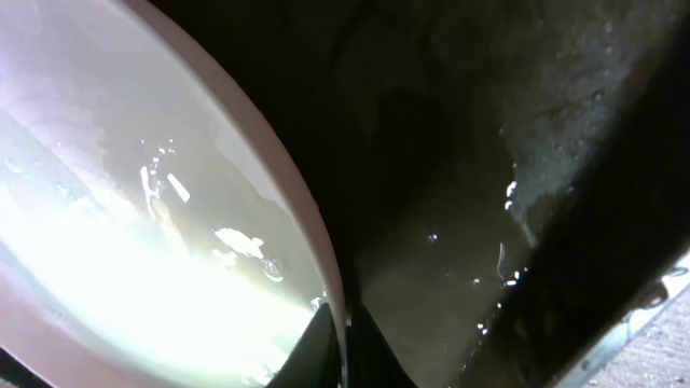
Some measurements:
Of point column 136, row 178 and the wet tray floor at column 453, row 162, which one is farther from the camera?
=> point column 136, row 178
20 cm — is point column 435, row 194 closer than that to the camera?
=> yes
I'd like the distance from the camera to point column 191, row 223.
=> 11.1 cm
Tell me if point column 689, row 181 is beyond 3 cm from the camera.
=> yes
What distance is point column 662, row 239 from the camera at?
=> 6.9 cm
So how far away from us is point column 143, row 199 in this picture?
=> 11.5 cm
